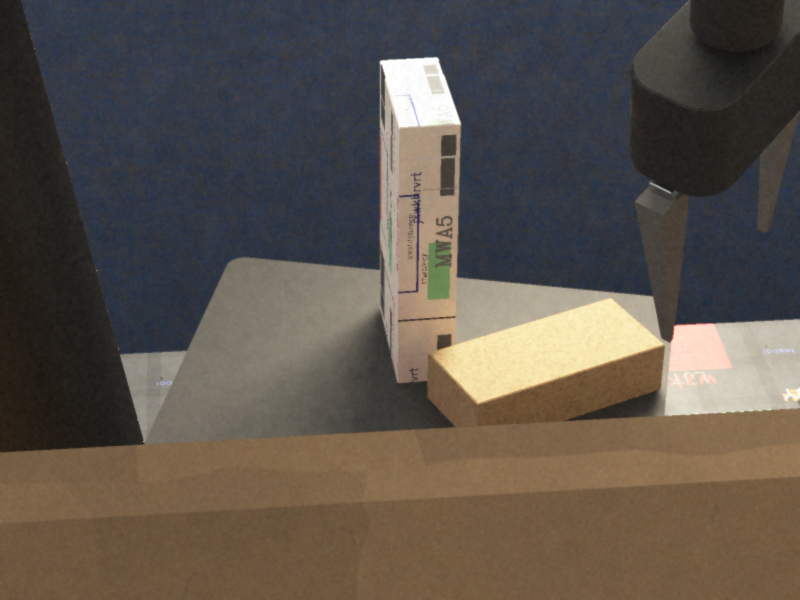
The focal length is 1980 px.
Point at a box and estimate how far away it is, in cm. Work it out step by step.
Pixel: (418, 213)
Edge pixels: (420, 59), (420, 381)
Span in pixels = 381 − 59 = 322 px
True span ≈ 19.8 cm
Depth = focal length × true span / span in pixels = 1980 × 19.8 / 322 = 121.8 cm
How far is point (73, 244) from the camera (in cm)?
43.5
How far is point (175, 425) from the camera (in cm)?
118.4
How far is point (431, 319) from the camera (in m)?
1.199
